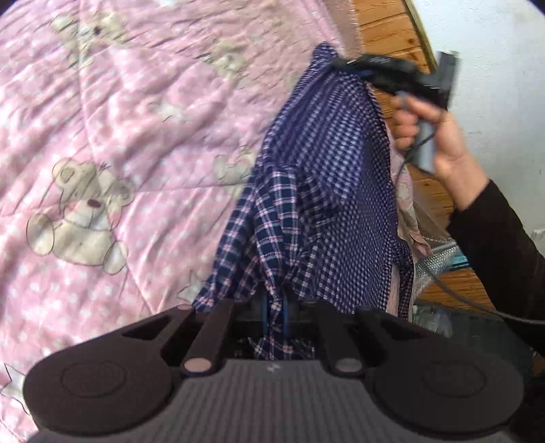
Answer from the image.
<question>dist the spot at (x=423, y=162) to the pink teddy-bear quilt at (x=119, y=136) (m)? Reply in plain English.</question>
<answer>About 0.347m, straight-line.</answer>
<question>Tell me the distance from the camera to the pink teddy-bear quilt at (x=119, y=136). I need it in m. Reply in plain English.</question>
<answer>That's 0.118m.</answer>
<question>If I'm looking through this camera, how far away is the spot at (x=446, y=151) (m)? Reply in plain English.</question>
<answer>0.283m.</answer>
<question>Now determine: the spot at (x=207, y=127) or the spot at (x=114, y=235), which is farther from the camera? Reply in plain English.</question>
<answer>The spot at (x=207, y=127), it's more distant.</answer>
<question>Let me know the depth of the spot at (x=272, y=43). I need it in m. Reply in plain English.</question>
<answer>0.255m or so.</answer>
